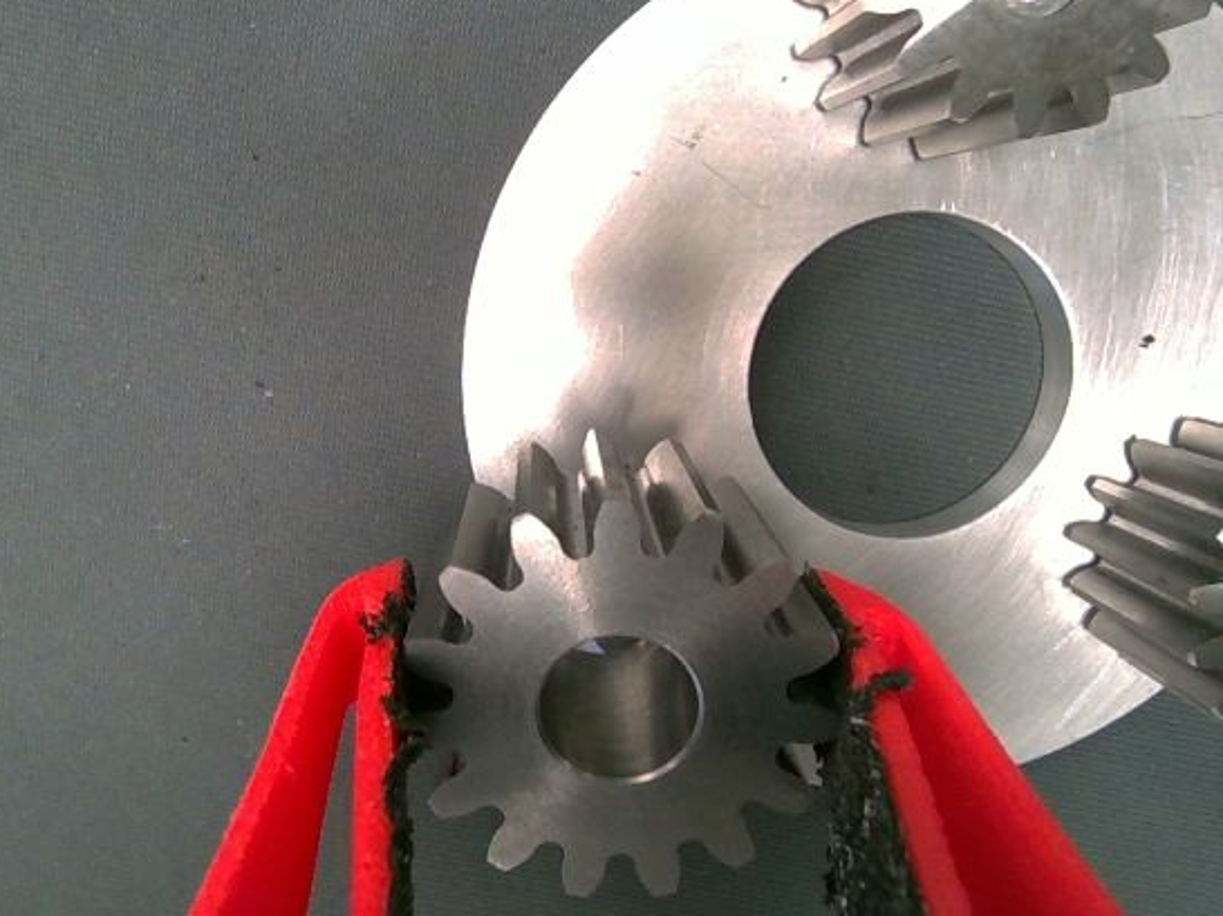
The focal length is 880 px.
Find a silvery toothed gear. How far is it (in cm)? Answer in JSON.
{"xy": [599, 726], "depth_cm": 8.6}
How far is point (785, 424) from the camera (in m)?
0.138
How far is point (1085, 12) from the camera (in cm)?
9.7
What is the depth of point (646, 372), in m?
0.133
